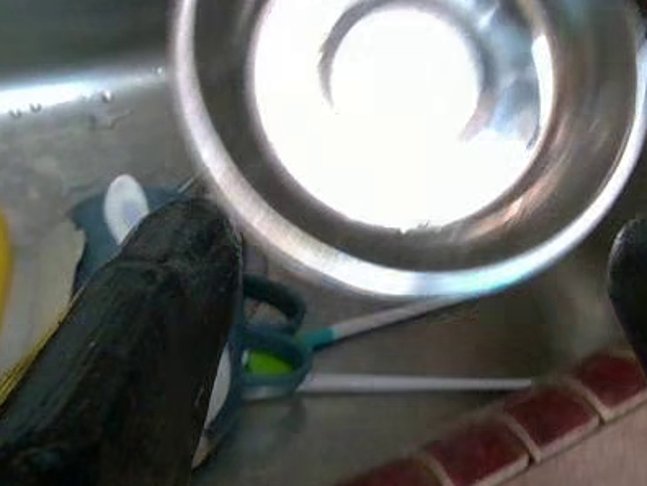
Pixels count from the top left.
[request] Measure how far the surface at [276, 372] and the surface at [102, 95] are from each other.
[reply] roughly 206 mm
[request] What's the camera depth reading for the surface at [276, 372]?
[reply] roughly 302 mm
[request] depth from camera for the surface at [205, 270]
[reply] roughly 86 mm
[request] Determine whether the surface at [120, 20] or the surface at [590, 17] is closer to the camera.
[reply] the surface at [590, 17]
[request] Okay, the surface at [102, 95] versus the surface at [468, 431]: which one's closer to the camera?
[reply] the surface at [468, 431]
